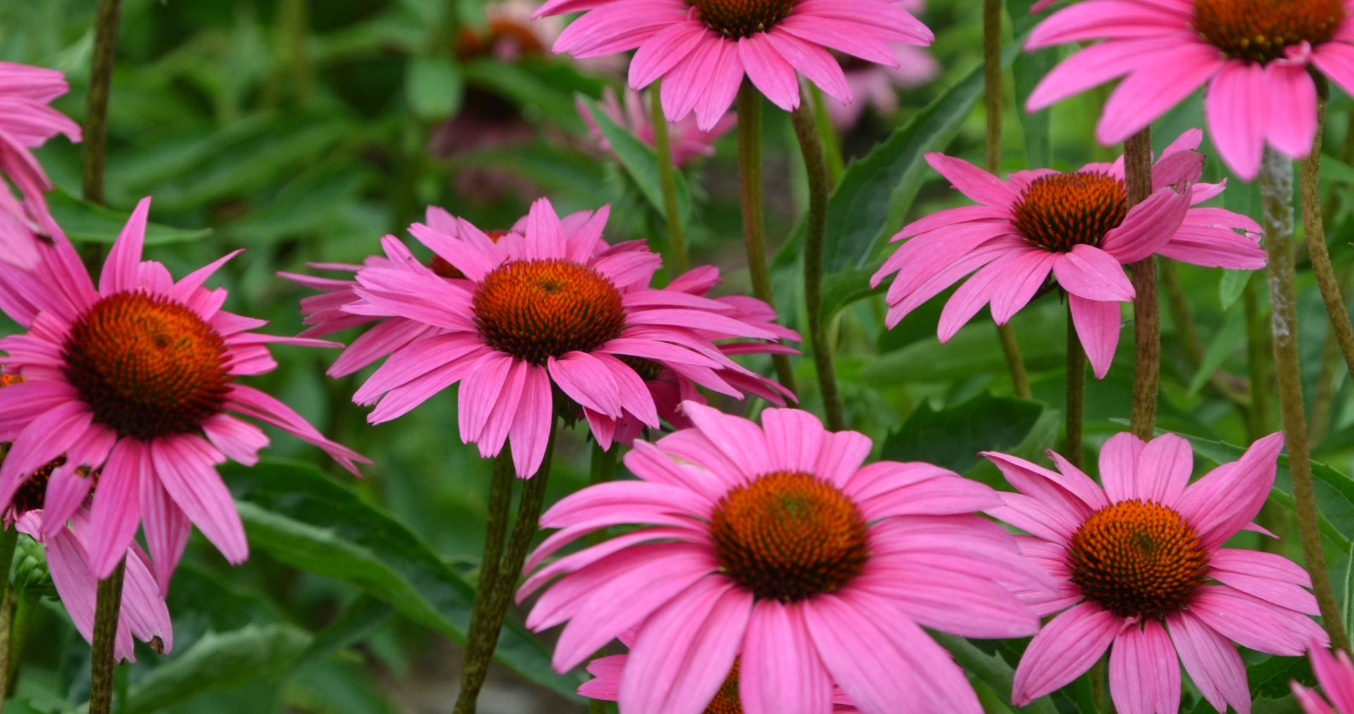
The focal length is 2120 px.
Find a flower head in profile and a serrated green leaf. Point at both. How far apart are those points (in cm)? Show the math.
Flower head in profile: at (537, 329), depth ≈ 44.1 cm
Serrated green leaf: at (371, 556), depth ≈ 53.1 cm
Difference in the image plane ≈ 7.3 cm
Depth difference = 53.1 - 44.1 = 9.0 cm
Straight-line distance = √(difference in the image plane² + depth difference²) = √(7.3² + 9.0²) = 11.6 cm
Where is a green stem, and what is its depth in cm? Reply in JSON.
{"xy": [1293, 379], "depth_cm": 39.5}
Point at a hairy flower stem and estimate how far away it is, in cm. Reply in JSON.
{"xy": [816, 260], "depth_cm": 49.5}
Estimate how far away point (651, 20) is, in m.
0.458
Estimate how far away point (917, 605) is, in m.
0.377
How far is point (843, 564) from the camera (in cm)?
38.9
